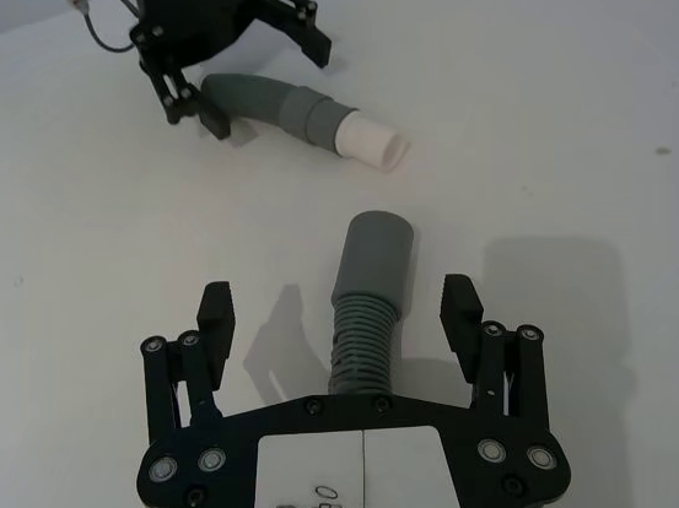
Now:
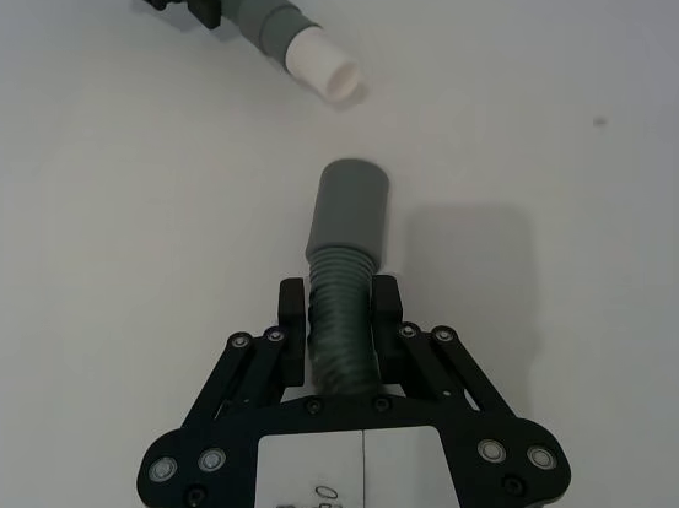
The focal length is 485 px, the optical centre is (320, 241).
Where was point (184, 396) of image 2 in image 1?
hidden
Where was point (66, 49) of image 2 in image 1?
[138, 123]
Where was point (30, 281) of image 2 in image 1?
[108, 332]
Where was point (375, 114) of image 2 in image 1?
[416, 172]
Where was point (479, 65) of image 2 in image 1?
[514, 122]
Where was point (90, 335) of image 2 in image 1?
hidden
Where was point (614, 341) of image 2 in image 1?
[661, 386]
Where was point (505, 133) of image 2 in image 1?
[541, 184]
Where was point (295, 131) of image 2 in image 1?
[343, 190]
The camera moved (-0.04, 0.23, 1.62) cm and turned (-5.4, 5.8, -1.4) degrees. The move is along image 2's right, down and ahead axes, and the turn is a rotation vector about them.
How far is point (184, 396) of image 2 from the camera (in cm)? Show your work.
Same point in image 1: hidden, so can't triangulate
Estimated depth ~ 17.0 cm
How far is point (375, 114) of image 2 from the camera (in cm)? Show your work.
Same point in image 1: (416, 172)
Lens distortion: small
With the camera's turn undone = (416, 172) rotated by (5.4, -5.8, 1.4) degrees = (369, 128)
Shift in y = 128 - 114 = 14 px
Pixels from centre = 128 - 241 = -113 px
Depth = (focal length * move down - pixels from centre * move ahead) / shift = (485 * 0.23 - (-113) * 1.62) / 14 = (111.55 - (-183.06)) / 14 = 294.61 / 14 = 21.0 cm
